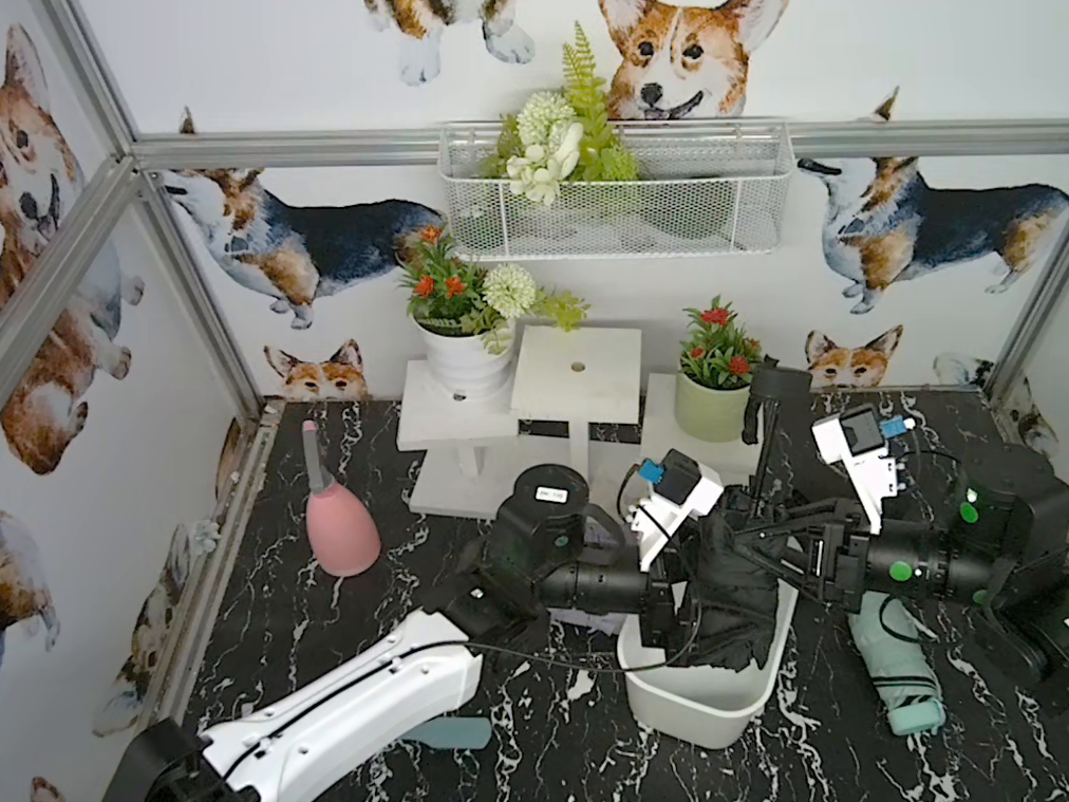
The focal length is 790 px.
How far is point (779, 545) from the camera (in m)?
0.628
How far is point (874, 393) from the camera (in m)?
1.264
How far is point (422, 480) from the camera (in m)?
1.138
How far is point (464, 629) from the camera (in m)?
0.568
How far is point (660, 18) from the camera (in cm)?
86.3
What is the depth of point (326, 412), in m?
1.232
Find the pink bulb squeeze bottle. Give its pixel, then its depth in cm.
(344, 539), 99.8 cm
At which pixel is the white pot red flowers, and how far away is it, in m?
(463, 323), 0.905 m
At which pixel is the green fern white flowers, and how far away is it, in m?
(550, 142), 0.807 m
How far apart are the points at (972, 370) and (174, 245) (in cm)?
118.1
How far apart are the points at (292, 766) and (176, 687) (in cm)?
62.4
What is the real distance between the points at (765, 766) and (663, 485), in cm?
43.6
